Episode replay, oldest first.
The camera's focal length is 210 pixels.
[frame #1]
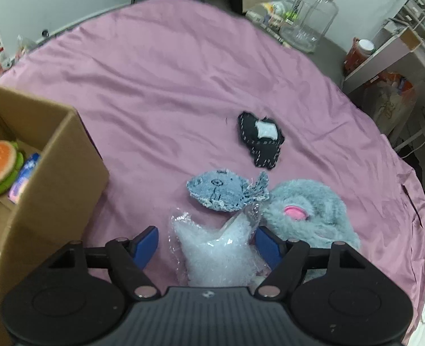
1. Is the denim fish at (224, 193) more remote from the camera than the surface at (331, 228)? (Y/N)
Y
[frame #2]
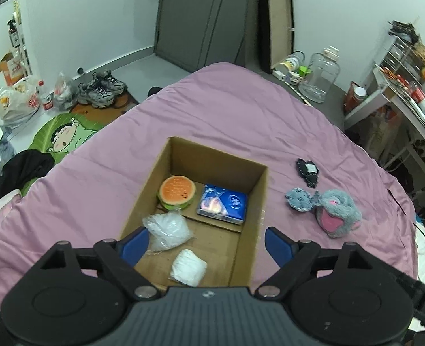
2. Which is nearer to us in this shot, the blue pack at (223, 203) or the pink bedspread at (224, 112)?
the blue pack
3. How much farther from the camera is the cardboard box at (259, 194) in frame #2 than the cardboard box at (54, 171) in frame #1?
7.6 inches
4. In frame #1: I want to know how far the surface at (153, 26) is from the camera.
11.2 inches
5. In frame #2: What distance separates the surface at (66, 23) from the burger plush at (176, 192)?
46.6 inches
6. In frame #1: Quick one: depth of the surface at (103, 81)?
8.4 inches
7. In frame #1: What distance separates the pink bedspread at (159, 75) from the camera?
9.4 inches
